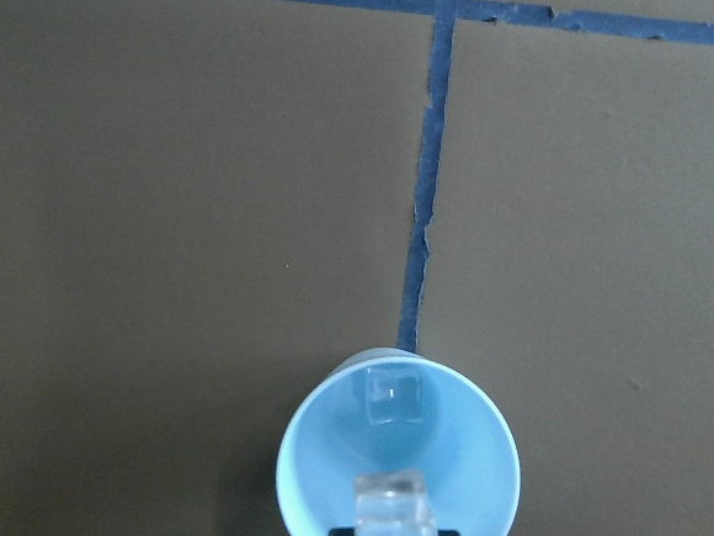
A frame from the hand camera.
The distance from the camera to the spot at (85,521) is 263 millimeters.
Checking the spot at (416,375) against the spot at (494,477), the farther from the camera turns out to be the spot at (416,375).
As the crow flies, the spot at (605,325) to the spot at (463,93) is 126 millimeters.
